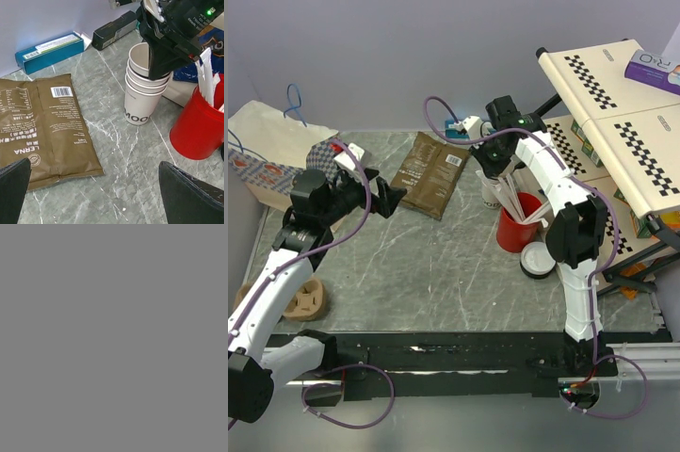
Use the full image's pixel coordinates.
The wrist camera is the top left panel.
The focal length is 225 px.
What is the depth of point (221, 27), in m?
0.398
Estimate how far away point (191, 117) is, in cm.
42.5
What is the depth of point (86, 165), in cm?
44.2
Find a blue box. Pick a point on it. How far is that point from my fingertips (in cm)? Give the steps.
Where the fingertips would meet: at (93, 165), depth ≈ 14.9 cm
Blue box: at (49, 51), depth ≈ 59.3 cm
Forward = object depth - fingertip depth = 59.3 - 14.9 = 44.4 cm
Right of the fingertips ≈ -13.6 cm
Down from the fingertips ≈ -25.0 cm
Distance = sqrt(forward^2 + right^2 + down^2) = sqrt(44.4^2 + (-13.6)^2 + (-25.0)^2) = 52.7 cm
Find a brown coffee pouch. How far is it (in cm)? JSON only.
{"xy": [43, 129], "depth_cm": 46.9}
